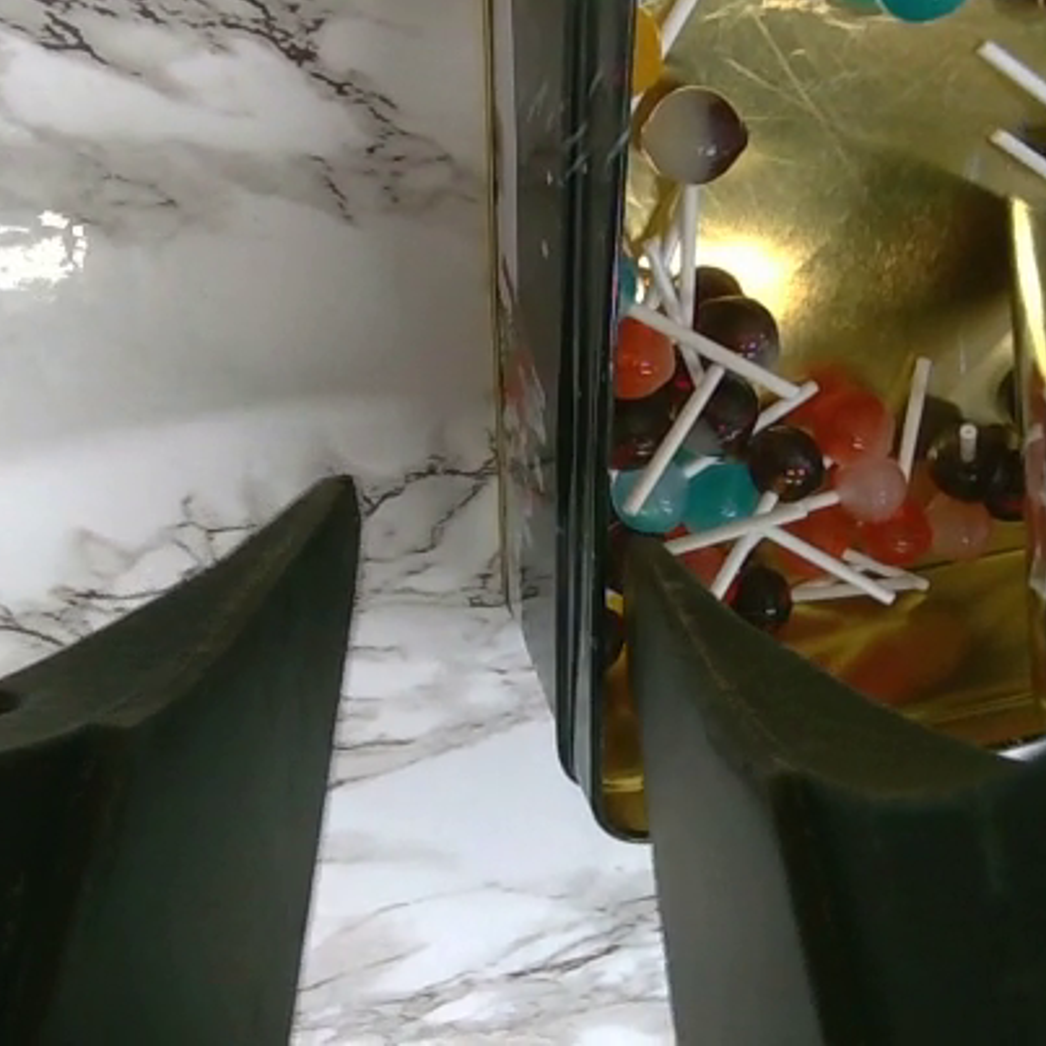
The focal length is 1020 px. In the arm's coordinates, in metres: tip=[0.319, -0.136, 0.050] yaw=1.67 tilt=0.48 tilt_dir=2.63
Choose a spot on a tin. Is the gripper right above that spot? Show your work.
Tin: at (546, 190)
Spot straight below the gripper: (431, 451)
Error right in the image ≈ 0.008 m
Error up in the image ≈ 0.056 m
Image right, in the arm's axes = (cos(yaw), sin(yaw)) = (cos(1.67), sin(1.67)) = (-0.099, 0.995)
Image up, in the arm's axes = (-sin(yaw), cos(yaw)) = (-0.995, -0.099)
Move = error right * image right + error up * image up = 0.008 * (-0.099, 0.995) + 0.056 * (-0.995, -0.099) = (-0.057, 0.002) m
Goal = tip + move = (0.319, -0.136) + (-0.057, 0.002) = (0.262, -0.134) m
Distance to move = sqrt((-0.057)^2 + 0.002^2) = 0.057 m
Lined up (within 0.02 m)? 0.057 >= 0.02, so no
